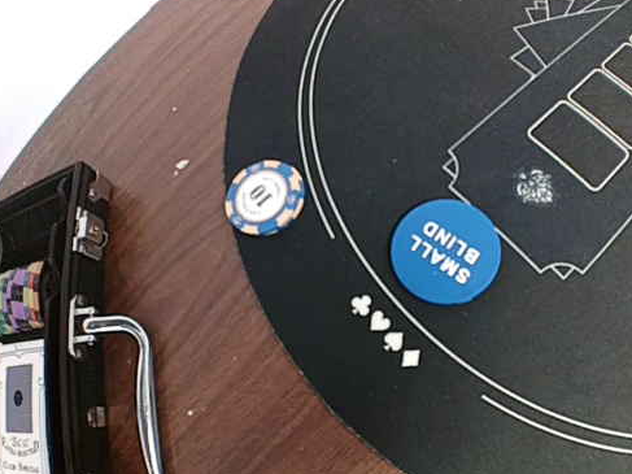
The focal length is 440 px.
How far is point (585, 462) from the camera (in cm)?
16.0
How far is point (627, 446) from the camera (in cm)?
15.7
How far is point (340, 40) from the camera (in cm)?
23.2
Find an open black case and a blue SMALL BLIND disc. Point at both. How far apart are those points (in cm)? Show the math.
Open black case: pixel (73, 399), depth ≈ 18.9 cm
Blue SMALL BLIND disc: pixel (444, 251), depth ≈ 18.8 cm
Difference in the image plane ≈ 19.9 cm
Depth difference = 18.9 - 18.8 = 0.1 cm
Total distance = sqrt(difference in the image plane^2 + depth difference^2) = sqrt(19.9^2 + 0.1^2) = 19.9 cm
